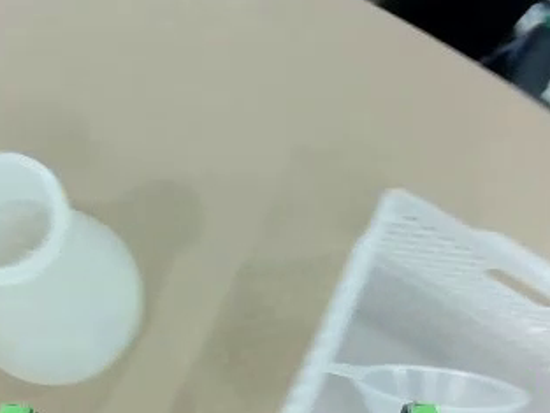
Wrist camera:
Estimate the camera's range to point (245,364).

About 37.4cm.

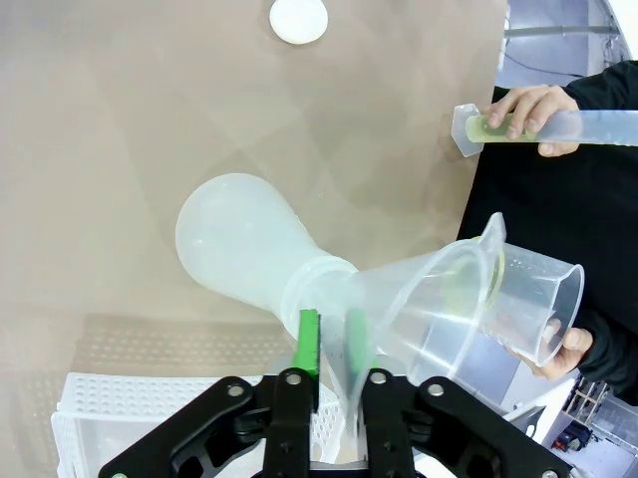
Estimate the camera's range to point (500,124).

About 35.7cm.

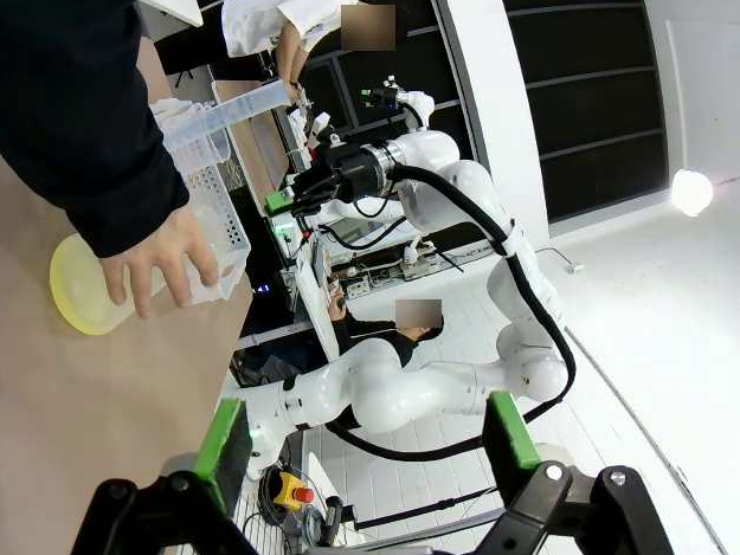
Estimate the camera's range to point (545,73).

About 384.8cm.

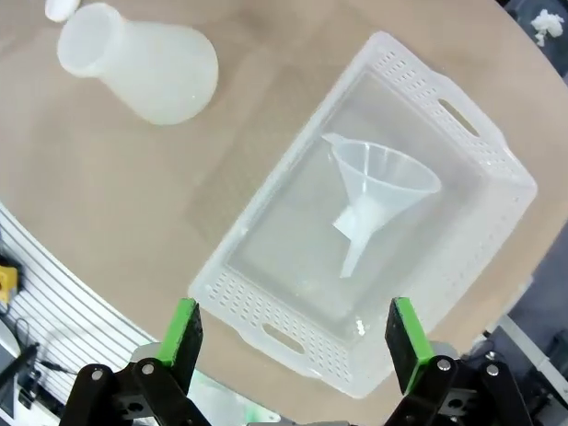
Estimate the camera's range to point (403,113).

About 32.5cm.

